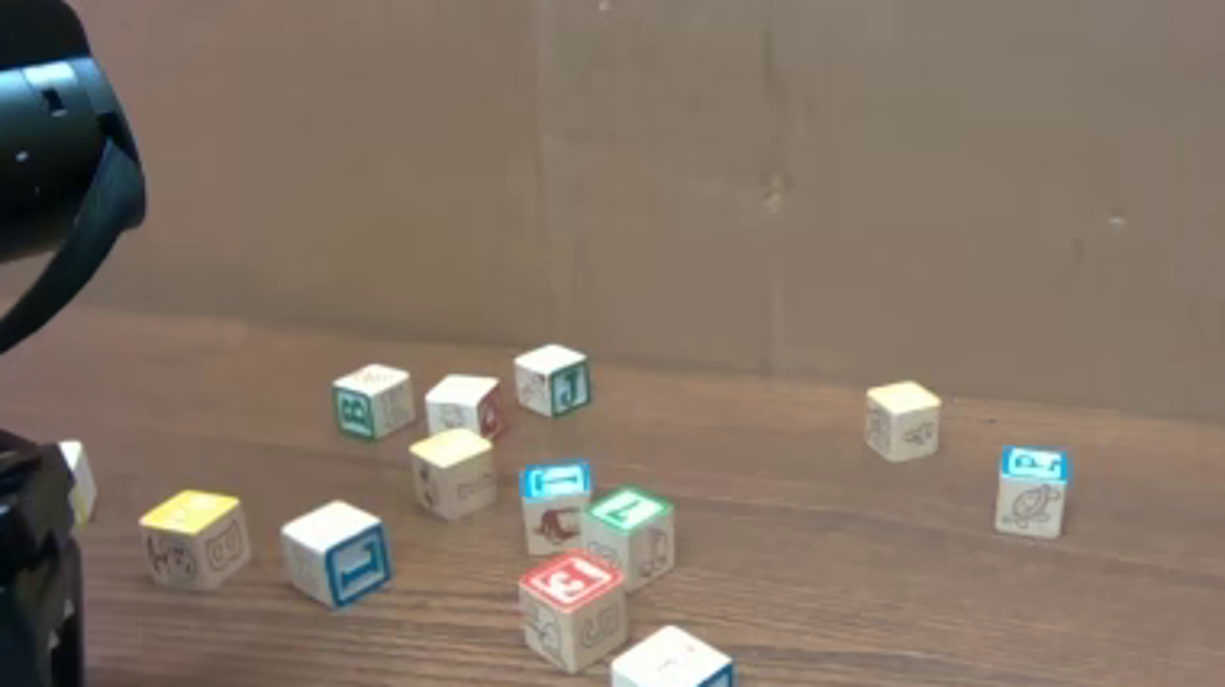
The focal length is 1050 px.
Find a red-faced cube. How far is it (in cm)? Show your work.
Position in the image: (575, 598)
Edge pixels: (551, 563), (599, 658)
Span in pixels = √((599 - 551)² + (658 - 563)²) = 106 px
True span ≈ 4.1 cm
Depth = focal length · true span / span in pixels = 1050 · 4.1 / 106 = 40.6 cm
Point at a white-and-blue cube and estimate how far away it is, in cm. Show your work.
Position in the image: (340, 549)
Edge pixels: (291, 577), (386, 530)
Span in pixels = √((386 - 291)² + (577 - 530)²) = 106 px
True span ≈ 4.3 cm
Depth = focal length · true span / span in pixels = 1050 · 4.3 / 106 = 42.6 cm
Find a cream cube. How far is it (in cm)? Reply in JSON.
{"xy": [675, 678], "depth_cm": 35.1}
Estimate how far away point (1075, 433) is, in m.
0.583
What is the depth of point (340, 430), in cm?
59.2
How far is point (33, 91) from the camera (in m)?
0.262
